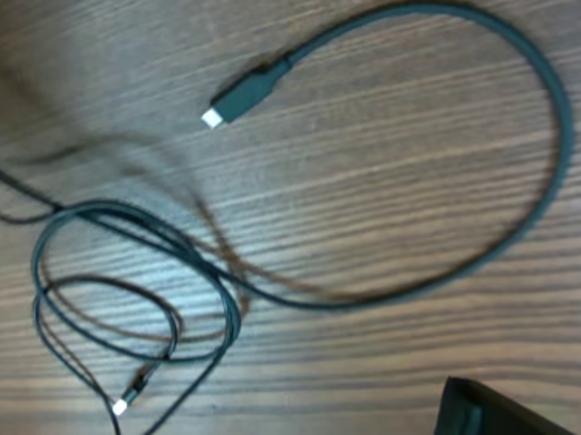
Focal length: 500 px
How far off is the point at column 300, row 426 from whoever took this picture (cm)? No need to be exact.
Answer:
About 31 cm
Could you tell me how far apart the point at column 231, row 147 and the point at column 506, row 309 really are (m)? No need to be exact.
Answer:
About 0.14 m
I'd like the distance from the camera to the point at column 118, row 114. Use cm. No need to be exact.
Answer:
About 21 cm
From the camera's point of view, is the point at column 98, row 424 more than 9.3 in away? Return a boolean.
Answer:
True
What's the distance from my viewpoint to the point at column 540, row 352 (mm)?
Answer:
About 248 mm
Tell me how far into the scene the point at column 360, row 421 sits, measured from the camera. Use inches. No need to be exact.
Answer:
About 12 in
